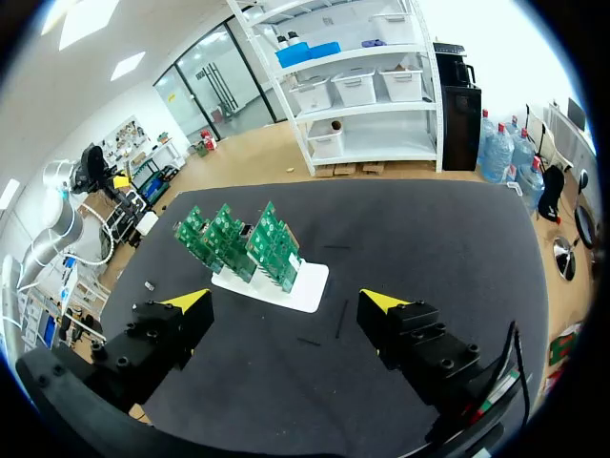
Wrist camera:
lens-to-point at x=195, y=247 distance ... 11.8 inches
range the point at x=174, y=188 to the point at x=465, y=224 ... 148.7 inches
the point at x=424, y=228 or the point at x=190, y=109 farther away ... the point at x=190, y=109
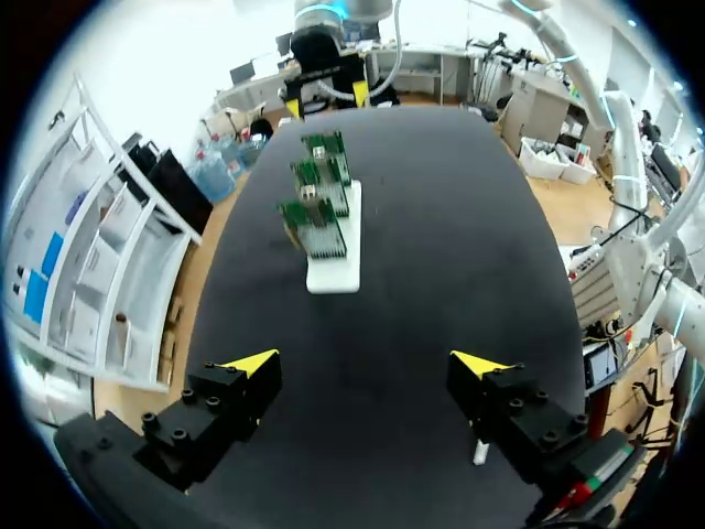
lens-to-point at x=409, y=417 distance ... 9.6 inches
range the point at x=253, y=420 to the point at x=299, y=355 ... 9.6 inches
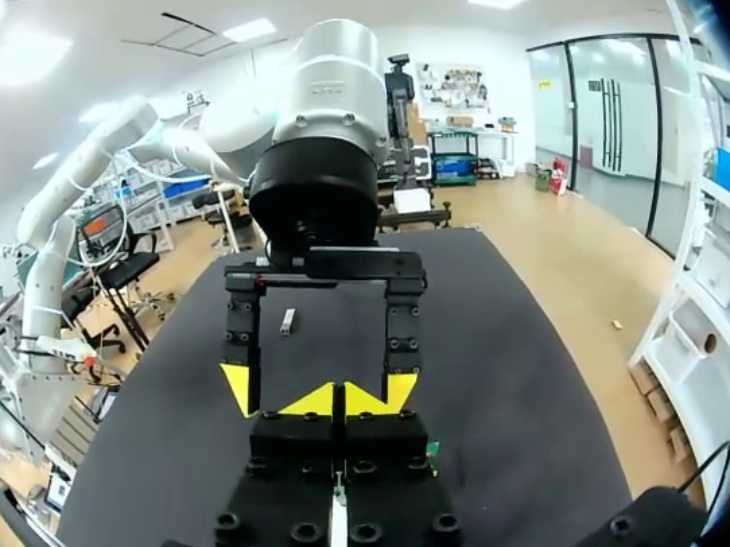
lens-to-point at x=521, y=272 distance ... 66.6 inches
range the point at x=132, y=201 to the point at x=521, y=272 ... 162.7 inches
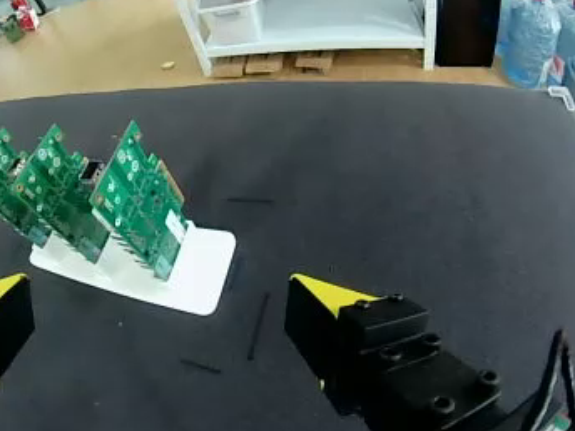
lens-to-point at x=216, y=420 distance ... 9.1 inches
range the point at x=216, y=420 to the point at x=468, y=74 ... 67.5 inches
